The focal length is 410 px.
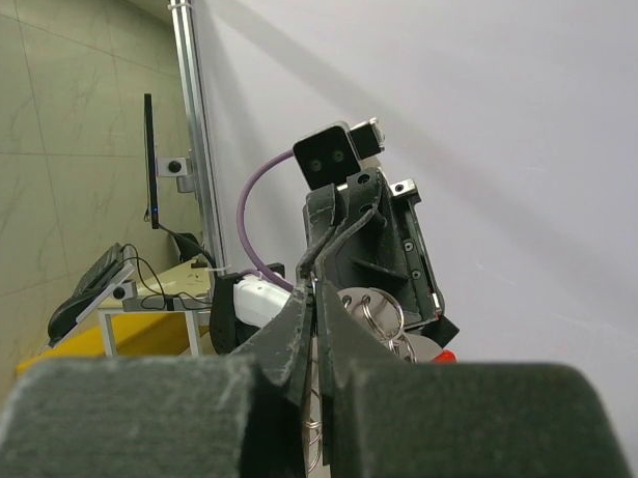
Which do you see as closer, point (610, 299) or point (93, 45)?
point (610, 299)

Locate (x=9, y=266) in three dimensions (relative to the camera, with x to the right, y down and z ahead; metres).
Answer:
(-1.864, 0.169, 2.412)

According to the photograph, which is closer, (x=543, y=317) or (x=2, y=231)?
(x=543, y=317)

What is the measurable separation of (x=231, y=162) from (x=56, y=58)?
277.0 centimetres

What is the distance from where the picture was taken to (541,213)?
0.66 meters

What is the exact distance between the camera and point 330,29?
68.4cm

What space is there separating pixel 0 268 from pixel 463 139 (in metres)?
2.73

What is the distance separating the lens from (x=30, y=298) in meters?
2.53

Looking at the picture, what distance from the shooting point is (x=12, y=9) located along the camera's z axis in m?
2.46

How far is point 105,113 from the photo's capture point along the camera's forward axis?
3.13m

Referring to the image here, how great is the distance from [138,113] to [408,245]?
149.47 inches

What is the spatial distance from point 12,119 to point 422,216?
2772 mm

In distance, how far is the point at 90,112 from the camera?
3001 millimetres

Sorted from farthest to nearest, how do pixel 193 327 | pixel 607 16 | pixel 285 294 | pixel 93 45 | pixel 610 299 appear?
1. pixel 93 45
2. pixel 193 327
3. pixel 610 299
4. pixel 607 16
5. pixel 285 294

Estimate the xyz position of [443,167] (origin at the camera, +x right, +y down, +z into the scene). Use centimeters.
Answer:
(21.0, -12.1, 68.1)

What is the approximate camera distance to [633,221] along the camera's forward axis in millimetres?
629

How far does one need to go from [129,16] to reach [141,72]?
17.41 inches

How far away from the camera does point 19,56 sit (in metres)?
2.49

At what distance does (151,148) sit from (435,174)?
0.46 metres

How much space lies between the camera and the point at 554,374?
0.110 feet

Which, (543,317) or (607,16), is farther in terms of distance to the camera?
(543,317)

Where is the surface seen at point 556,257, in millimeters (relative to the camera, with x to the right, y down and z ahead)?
(395, 31, 665)

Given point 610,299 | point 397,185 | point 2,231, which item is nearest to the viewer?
point 397,185
